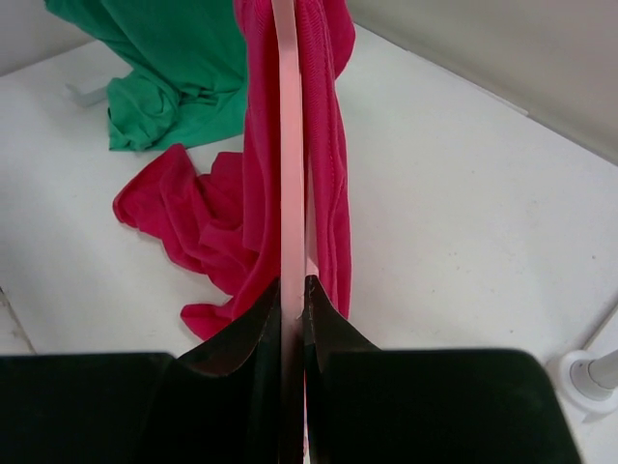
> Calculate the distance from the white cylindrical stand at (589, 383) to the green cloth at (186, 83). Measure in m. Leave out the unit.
0.590
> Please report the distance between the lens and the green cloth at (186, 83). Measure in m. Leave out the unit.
0.549
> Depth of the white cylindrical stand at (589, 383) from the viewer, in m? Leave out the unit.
0.330
